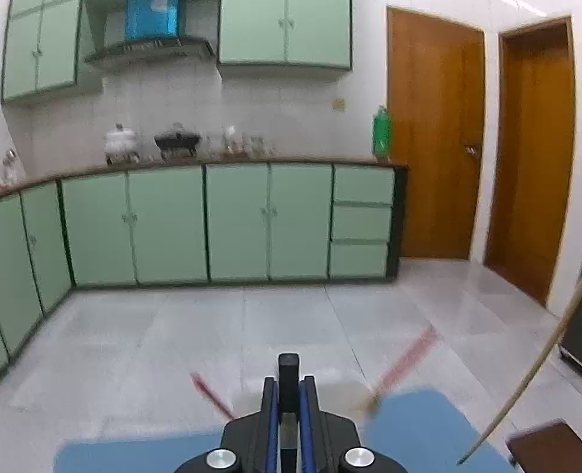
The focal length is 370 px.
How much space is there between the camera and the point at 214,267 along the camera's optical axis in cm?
214.4

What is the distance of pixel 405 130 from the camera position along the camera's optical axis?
255.8 cm

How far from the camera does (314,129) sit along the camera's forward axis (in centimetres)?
249.7

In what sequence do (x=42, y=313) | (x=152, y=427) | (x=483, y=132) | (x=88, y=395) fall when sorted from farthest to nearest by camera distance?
1. (x=483, y=132)
2. (x=42, y=313)
3. (x=88, y=395)
4. (x=152, y=427)

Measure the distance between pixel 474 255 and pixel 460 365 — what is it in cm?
172.0

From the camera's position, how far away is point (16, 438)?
2.791 ft

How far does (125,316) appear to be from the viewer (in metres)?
1.788

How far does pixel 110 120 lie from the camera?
230.9cm

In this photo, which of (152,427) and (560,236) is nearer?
(152,427)

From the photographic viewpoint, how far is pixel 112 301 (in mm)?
1971

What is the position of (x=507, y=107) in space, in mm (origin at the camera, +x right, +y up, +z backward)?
(1701, 1099, -2411)

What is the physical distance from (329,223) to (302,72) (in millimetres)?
990

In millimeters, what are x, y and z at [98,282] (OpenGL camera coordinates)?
(-1236, -256, -2085)

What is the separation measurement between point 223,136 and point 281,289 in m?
0.989

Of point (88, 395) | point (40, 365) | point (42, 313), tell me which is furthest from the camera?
point (42, 313)

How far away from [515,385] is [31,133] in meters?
3.428

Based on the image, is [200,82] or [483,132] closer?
[200,82]

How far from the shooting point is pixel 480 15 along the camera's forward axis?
7.626ft

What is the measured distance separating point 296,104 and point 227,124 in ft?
1.616

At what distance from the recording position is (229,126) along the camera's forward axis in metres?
2.431

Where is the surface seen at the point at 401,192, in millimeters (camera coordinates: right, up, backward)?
(665, 278, -2128)

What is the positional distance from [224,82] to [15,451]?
239.5cm

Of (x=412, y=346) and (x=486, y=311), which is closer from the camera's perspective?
(x=412, y=346)
